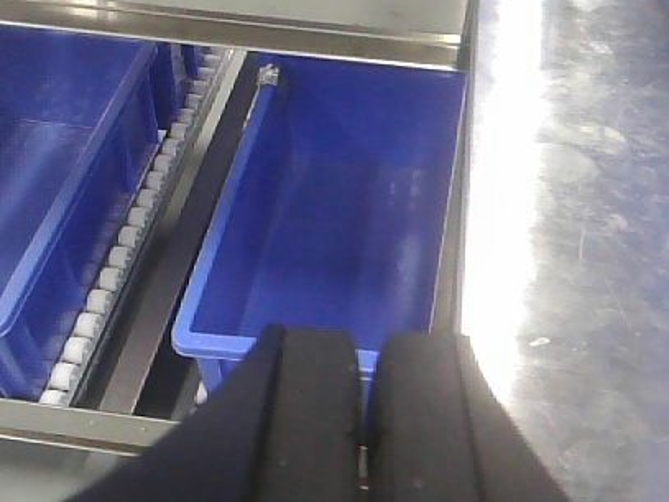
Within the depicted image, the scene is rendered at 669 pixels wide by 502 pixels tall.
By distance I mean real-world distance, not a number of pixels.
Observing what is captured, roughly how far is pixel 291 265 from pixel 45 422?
13.02 inches

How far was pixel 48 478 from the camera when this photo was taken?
39.18 inches

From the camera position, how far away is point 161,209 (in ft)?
3.750

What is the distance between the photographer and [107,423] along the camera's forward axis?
2.969 ft

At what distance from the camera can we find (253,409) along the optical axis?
0.097m

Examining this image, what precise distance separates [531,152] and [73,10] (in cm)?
41.5

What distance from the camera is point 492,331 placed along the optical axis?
25.5cm

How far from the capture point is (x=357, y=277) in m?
1.014

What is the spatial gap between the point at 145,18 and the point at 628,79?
371mm

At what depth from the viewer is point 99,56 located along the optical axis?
3.732ft

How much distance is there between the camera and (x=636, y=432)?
23.1 centimetres

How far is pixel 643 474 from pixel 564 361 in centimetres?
4.0

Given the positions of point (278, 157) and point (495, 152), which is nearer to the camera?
point (495, 152)

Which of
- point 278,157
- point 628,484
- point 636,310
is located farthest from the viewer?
point 278,157

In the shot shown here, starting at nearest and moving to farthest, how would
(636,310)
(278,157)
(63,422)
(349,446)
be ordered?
1. (349,446)
2. (636,310)
3. (63,422)
4. (278,157)

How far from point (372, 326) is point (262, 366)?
34.05 inches

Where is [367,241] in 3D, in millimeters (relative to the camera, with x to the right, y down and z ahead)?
(43, -13, 1057)

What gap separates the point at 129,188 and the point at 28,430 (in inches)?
13.27

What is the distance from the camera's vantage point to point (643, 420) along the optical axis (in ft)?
0.767

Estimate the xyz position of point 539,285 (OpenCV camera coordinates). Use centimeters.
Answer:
(6.9, 1.1, 27.2)

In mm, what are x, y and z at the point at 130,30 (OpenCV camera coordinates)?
(-154, -167, 604)

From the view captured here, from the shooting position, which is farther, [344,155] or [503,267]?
[344,155]

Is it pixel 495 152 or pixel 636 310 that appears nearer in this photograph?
pixel 636 310
